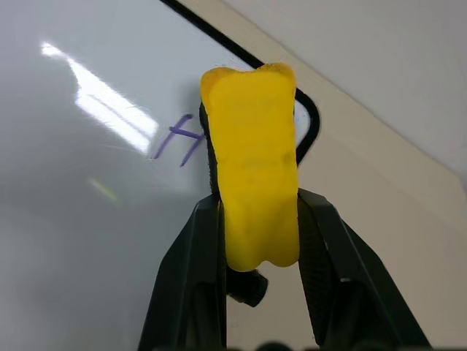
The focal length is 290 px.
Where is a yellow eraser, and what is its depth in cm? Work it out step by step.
Position in the image: (249, 105)
Endpoints: (247, 71), (261, 262)
Size in pixels = sqrt((261 - 247)^2 + (262 - 71)^2) = 192 px
Actual size ≈ 6.5 cm
Distance from the camera = focal length * actual size / size in pixels = 290 * 6.5 / 192 = 9.8 cm
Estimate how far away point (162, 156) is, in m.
0.125
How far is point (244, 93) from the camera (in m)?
0.096
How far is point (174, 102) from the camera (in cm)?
13.1
